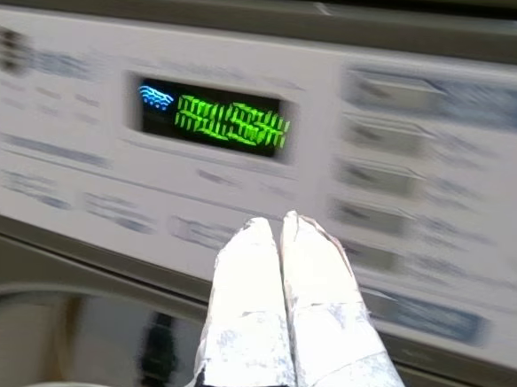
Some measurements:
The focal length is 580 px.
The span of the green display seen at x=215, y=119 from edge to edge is 2.4 cm.
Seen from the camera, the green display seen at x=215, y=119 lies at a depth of 24.5 cm.
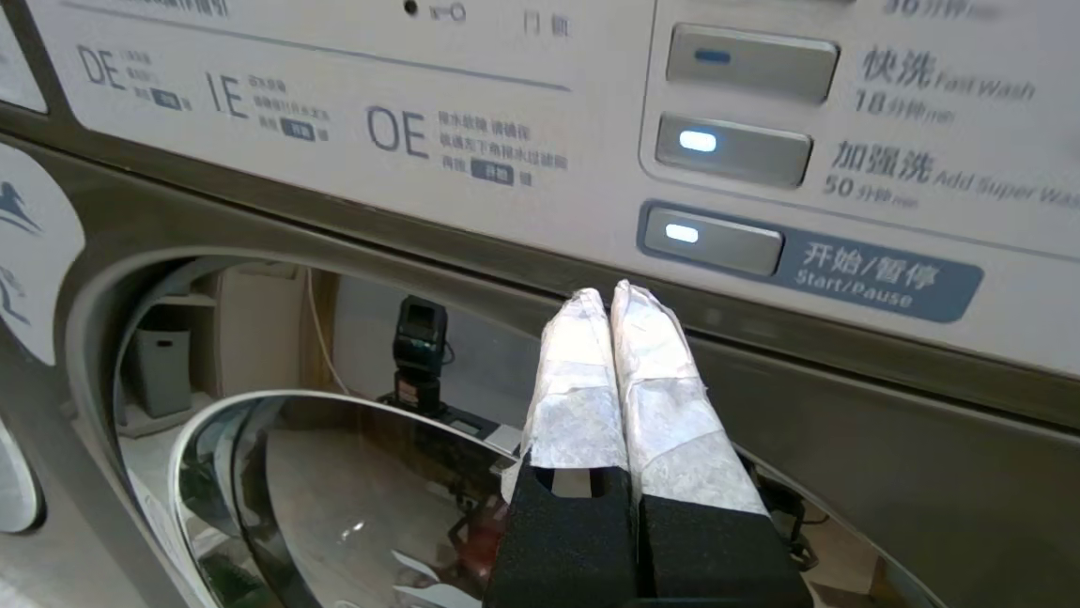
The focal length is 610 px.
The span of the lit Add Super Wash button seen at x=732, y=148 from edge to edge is 1.1 cm.
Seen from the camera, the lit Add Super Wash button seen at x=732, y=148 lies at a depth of 12.7 cm.
